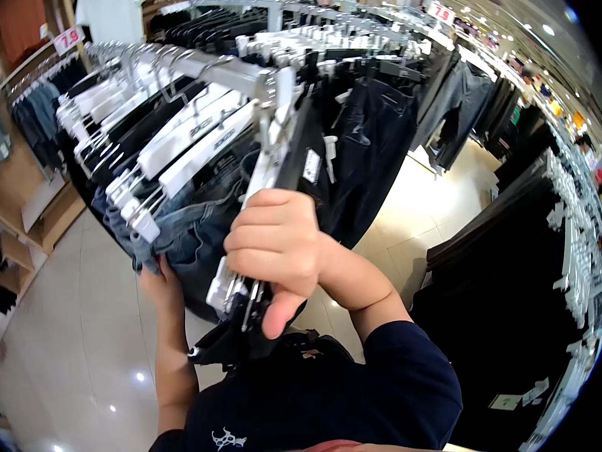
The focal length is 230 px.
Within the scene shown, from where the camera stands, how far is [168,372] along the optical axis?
11.22 inches

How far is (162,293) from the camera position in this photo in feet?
0.988

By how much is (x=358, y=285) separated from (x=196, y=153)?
248mm

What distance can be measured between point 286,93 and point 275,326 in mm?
167

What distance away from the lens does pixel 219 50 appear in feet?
1.434

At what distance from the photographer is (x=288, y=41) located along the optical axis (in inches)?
17.04

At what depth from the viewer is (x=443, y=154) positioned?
5.323 feet

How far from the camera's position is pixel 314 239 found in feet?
0.543

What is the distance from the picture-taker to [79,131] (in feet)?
0.820

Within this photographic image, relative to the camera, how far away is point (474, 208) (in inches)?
71.39

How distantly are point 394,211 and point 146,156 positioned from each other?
5.775ft

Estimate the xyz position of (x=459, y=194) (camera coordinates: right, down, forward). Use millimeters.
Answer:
(1592, -278, 1894)

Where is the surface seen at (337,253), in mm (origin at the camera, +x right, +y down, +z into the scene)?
(40, 30, 250)

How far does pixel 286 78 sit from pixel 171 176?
15.3cm

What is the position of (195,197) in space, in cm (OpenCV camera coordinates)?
(-15.4, -4.1, 31.1)

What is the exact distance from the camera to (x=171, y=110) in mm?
260
